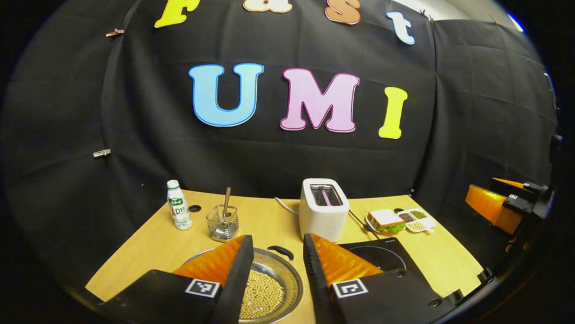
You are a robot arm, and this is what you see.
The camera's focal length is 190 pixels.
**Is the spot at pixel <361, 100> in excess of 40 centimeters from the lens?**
Yes

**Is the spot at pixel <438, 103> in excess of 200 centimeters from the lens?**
No

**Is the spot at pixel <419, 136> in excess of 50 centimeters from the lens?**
Yes

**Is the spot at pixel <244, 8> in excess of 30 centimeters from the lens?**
Yes

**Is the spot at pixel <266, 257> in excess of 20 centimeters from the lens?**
Yes

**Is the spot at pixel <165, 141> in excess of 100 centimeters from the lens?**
No

